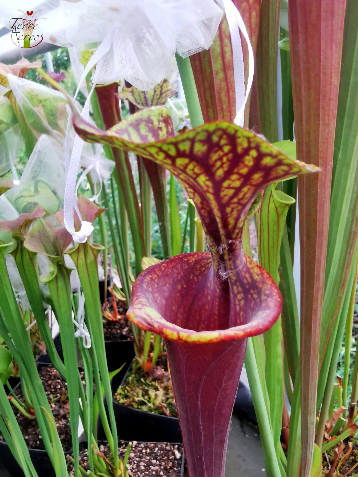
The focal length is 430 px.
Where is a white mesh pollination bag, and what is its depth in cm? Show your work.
Pixel: (41, 179)
Opposite edges: (30, 211), (54, 138)
Size in pixels = sqrt((54 - 30)**2 + (211 - 138)**2) = 77 px
Real size ~ 9.6 cm
Depth = focal length * real size / size in pixels = 430 * 9.6 / 77 = 53.6 cm
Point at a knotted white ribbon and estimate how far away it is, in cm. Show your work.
Pixel: (81, 322)
Opposite edges: (78, 289), (84, 347)
Size in pixels = sqrt((84 - 78)**2 + (347 - 289)**2) = 58 px
Real size ~ 6.0 cm
Depth = focal length * real size / size in pixels = 430 * 6.0 / 58 = 44.5 cm
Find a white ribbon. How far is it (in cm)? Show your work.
Pixel: (78, 152)
Opposite edges: (73, 240), (110, 31)
Size in pixels = sqrt((110 - 73)**2 + (240 - 31)**2) = 212 px
Real size ~ 15.5 cm
Depth = focal length * real size / size in pixels = 430 * 15.5 / 212 = 31.4 cm
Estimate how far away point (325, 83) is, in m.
0.287
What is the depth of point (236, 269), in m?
0.311
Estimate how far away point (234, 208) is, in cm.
27.0
